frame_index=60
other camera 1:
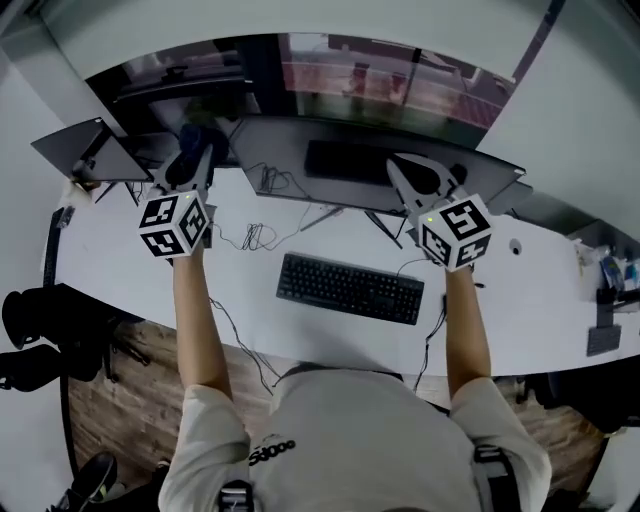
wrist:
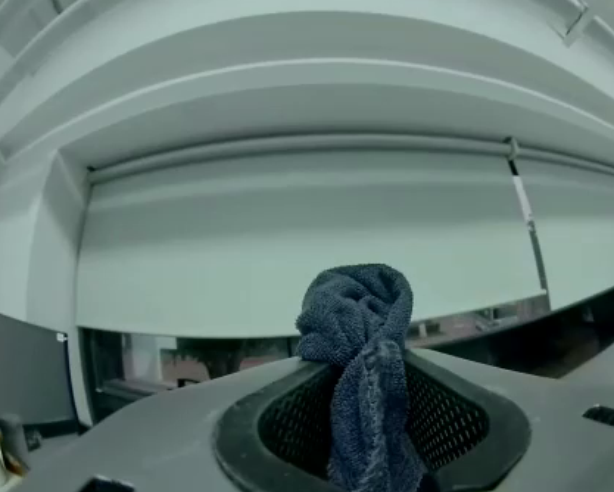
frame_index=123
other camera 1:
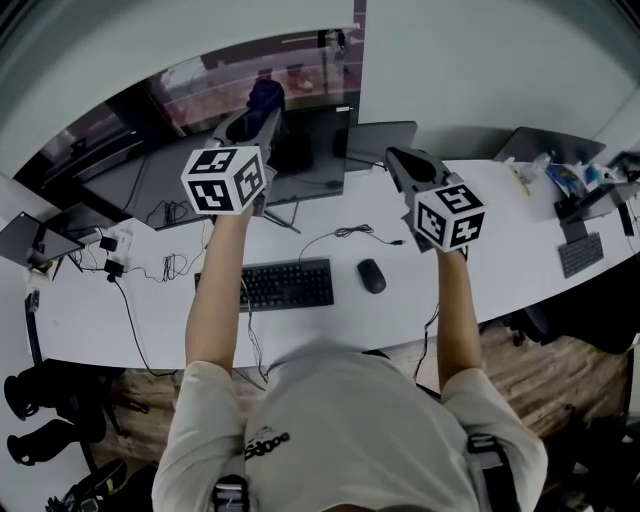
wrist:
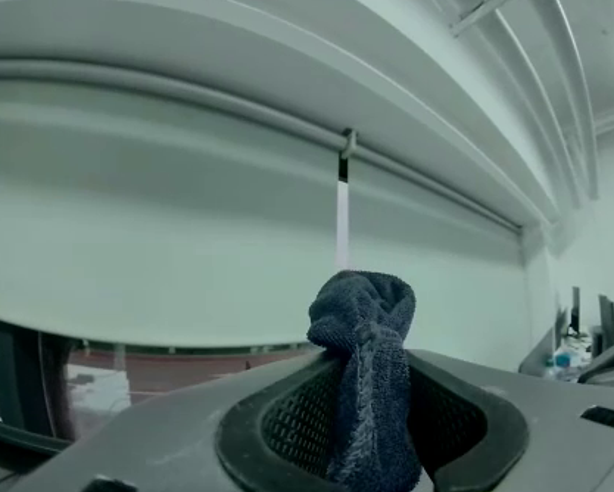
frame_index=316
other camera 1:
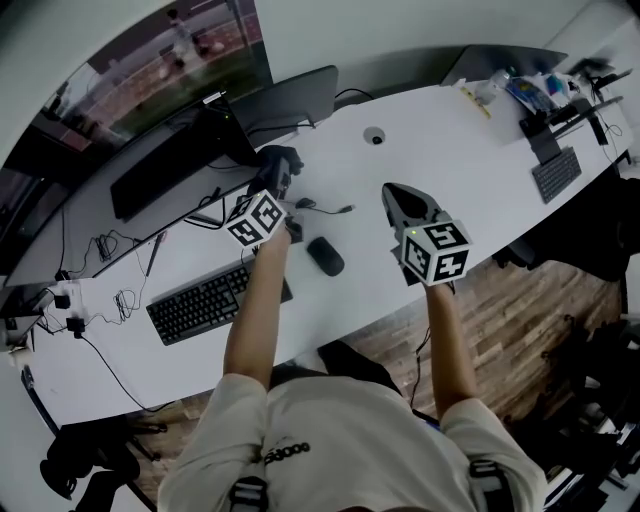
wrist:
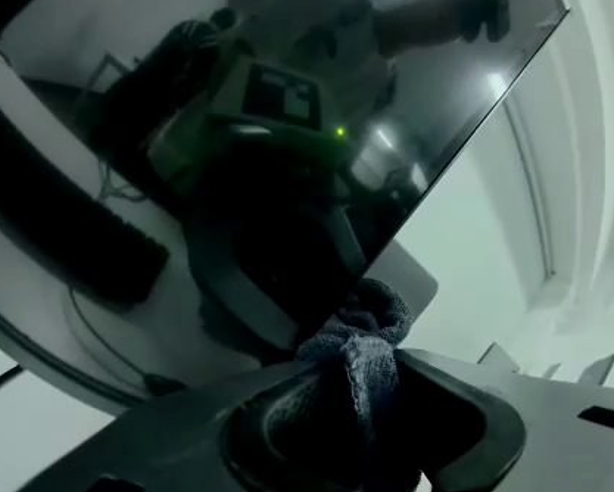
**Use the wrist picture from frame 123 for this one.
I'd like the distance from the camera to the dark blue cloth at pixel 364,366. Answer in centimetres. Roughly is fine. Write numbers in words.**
Eight centimetres.

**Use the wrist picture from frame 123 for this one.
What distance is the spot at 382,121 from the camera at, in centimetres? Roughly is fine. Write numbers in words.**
Sixty centimetres.

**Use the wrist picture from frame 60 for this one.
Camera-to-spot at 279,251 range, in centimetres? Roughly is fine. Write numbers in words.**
Sixty-four centimetres.

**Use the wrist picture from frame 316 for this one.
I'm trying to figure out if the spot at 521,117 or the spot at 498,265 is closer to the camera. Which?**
The spot at 521,117.

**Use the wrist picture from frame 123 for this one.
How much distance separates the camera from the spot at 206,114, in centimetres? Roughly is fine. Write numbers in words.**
Fifty-three centimetres.

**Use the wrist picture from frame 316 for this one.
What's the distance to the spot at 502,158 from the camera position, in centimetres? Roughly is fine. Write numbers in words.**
Sixty centimetres.

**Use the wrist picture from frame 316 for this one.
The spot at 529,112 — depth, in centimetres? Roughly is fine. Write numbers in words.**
Forty-eight centimetres.

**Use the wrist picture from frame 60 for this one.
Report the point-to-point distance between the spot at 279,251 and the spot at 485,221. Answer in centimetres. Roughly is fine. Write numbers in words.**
Sixty-six centimetres.

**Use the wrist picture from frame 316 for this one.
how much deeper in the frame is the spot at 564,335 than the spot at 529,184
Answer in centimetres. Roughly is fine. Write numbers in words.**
Fifty-one centimetres.

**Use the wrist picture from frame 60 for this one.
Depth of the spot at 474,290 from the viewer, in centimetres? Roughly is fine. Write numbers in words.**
Fifty-three centimetres.

